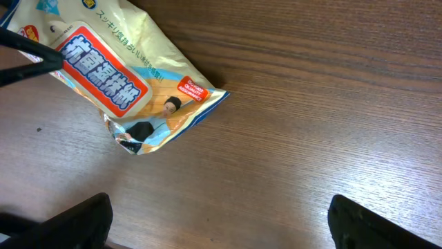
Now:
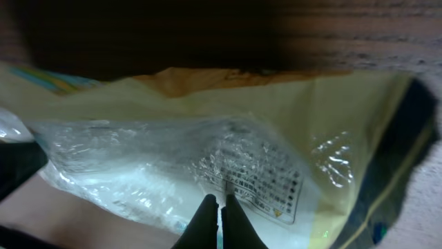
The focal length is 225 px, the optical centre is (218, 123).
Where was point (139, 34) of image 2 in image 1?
[243, 38]
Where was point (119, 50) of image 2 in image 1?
[227, 45]
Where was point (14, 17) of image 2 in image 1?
[162, 19]
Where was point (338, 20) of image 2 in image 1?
[337, 45]
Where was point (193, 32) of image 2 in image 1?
[273, 41]
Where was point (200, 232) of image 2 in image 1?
on the gripper
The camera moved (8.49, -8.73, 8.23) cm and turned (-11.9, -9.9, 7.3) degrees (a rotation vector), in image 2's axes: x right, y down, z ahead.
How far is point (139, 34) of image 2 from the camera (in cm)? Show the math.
In image 1: (243, 38)
Lens distortion: small
Corrected for the turn = (243, 38) rotated by (11.9, 9.9, -7.3) degrees = (273, -31)
Disparity in x = 273 - 139 = 134 px
Pixels from centre = 273 - 218 = 55 px
Depth = (focal length * move right - pixels from centre * move ahead) / disparity = (225 * 8.49 - 55 * 8.23) / 134 = (1910.25 - 452.65) / 134 = 1457.6 / 134 = 10.9 cm
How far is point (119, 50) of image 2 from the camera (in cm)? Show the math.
In image 1: (227, 45)
Lens distortion: small
Corrected for the turn = (227, 45) rotated by (11.9, 9.9, -7.3) degrees = (255, -18)
Disparity in x = 255 - 119 = 136 px
Pixels from centre = 255 - 218 = 37 px
Depth = (focal length * move right - pixels from centre * move ahead) / disparity = (225 * 8.49 - 37 * 8.23) / 136 = (1910.25 - 304.51) / 136 = 1605.74 / 136 = 11.8 cm
